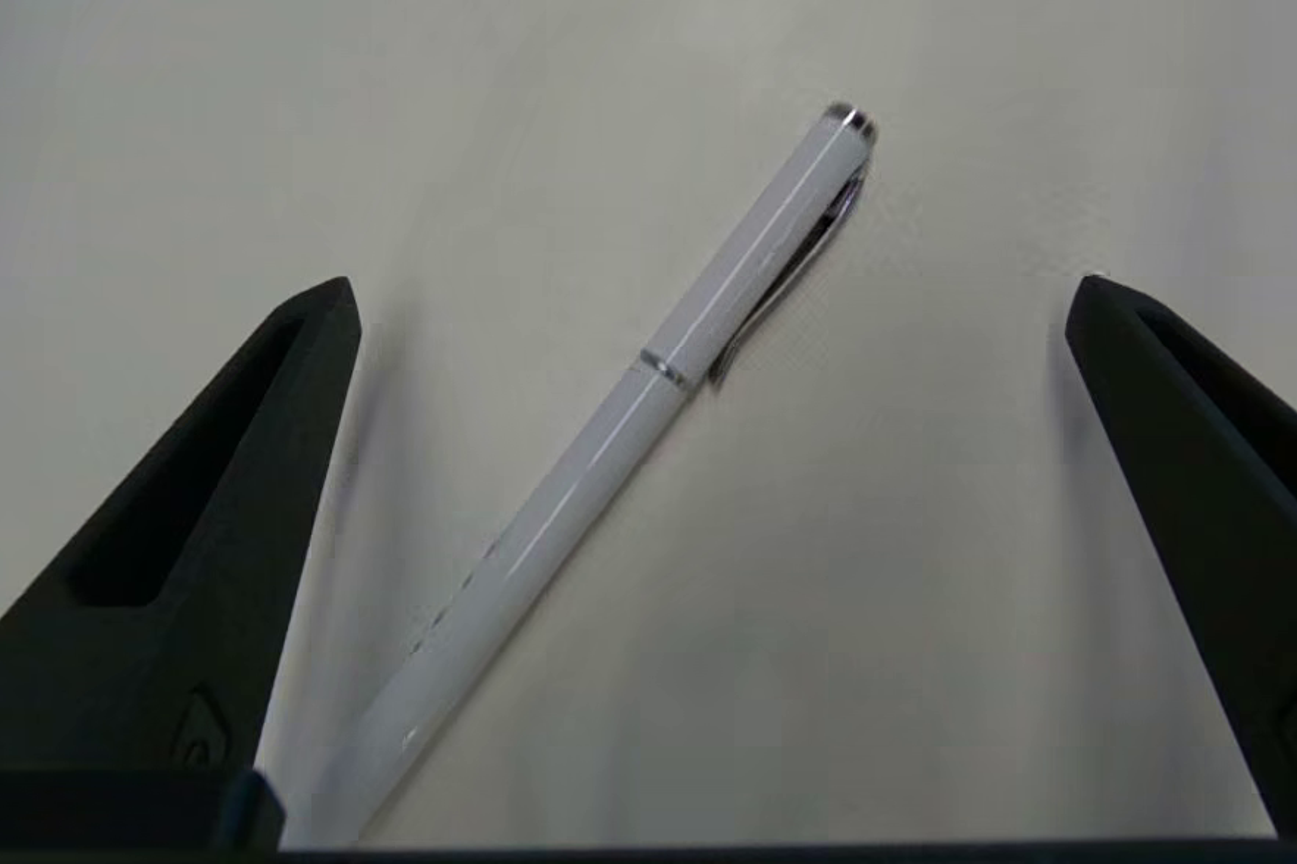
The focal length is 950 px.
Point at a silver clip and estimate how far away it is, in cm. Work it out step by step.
Pixel: (839, 207)
Opposite edges: (711, 380), (865, 175)
Apparent size = sqrt((865 - 711)**2 + (380 - 175)**2) = 256 px
Real size ~ 3.9 cm
Distance from the camera = focal length * real size / apparent size = 950 * 3.9 / 256 = 14.5 cm
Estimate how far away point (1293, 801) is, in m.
0.080
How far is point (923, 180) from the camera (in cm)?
14.4
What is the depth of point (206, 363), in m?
0.148
